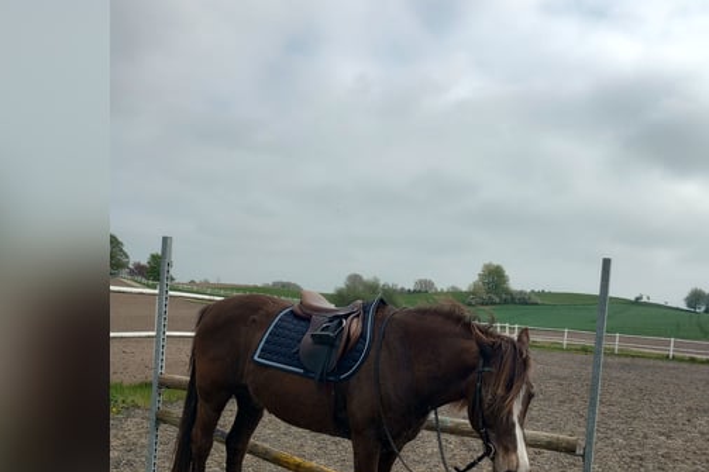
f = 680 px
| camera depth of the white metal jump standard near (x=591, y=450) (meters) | 3.48 |
